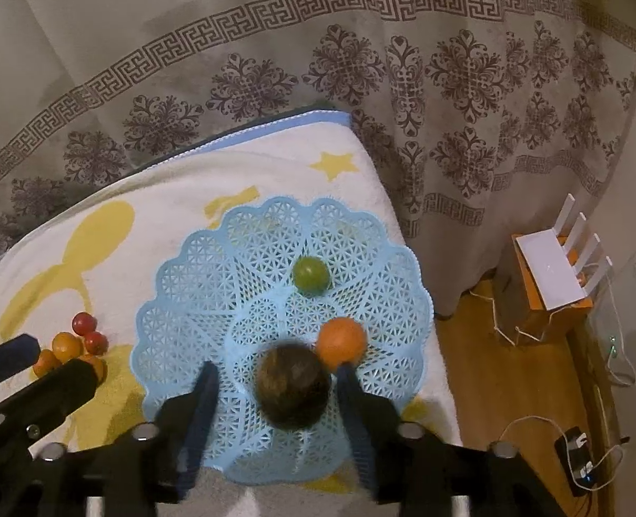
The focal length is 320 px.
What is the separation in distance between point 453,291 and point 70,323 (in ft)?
2.754

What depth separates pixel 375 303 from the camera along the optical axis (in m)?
0.240

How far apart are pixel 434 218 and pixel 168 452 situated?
25.28 inches

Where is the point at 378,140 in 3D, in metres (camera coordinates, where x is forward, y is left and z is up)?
(0.543, -0.111, 0.210)

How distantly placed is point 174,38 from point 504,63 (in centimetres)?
45.4

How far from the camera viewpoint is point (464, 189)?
1.773 ft

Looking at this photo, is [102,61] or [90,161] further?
[90,161]

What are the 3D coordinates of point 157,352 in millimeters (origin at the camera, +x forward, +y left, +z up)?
(218, 122, -71)

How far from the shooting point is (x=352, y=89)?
475mm

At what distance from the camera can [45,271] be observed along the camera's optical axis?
1.256ft

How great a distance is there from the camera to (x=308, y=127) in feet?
1.340

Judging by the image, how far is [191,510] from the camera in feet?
0.593

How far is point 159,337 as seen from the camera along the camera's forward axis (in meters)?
0.226

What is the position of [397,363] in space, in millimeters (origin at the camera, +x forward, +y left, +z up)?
(199, -53, -67)

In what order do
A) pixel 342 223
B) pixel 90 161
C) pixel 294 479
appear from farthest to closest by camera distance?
pixel 90 161
pixel 342 223
pixel 294 479

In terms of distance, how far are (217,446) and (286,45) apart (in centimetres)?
47.6

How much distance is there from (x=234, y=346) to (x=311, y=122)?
323 mm

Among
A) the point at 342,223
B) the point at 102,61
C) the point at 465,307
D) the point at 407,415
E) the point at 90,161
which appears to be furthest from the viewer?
the point at 465,307

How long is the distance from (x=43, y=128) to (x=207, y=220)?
38.5cm

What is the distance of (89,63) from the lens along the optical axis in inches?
12.65

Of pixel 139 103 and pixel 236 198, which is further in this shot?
pixel 139 103

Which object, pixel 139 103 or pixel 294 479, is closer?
pixel 294 479

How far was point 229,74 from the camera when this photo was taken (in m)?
0.418
